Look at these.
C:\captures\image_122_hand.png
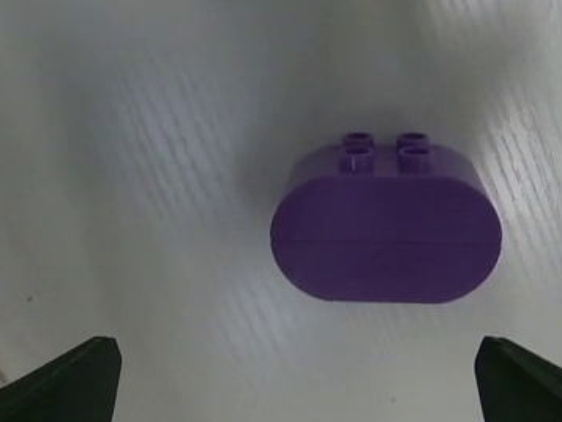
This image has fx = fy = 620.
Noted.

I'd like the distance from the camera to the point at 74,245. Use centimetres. Approx. 21.6 cm
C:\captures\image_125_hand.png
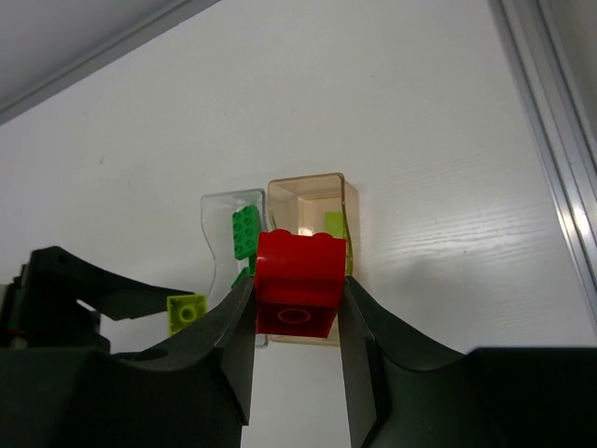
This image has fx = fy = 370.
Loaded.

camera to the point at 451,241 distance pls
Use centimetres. Approx. 36.2 cm
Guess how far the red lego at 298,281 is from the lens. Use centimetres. Approx. 13.0 cm
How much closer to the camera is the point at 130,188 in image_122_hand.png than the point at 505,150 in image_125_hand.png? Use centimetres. 14.5 cm
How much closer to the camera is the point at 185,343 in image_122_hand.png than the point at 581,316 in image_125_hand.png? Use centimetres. 9.2 cm
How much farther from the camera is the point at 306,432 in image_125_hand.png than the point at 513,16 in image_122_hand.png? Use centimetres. 23.3 cm
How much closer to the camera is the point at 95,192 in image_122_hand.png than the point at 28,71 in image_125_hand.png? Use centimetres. 43.9 cm
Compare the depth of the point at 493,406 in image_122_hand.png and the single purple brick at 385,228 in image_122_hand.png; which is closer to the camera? The point at 493,406 in image_122_hand.png
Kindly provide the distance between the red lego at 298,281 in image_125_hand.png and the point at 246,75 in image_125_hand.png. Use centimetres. Approx. 41.1 cm
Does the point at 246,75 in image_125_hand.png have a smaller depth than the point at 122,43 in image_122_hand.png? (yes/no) No
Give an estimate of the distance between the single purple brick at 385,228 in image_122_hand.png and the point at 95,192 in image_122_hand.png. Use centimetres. Approx. 10.0 cm
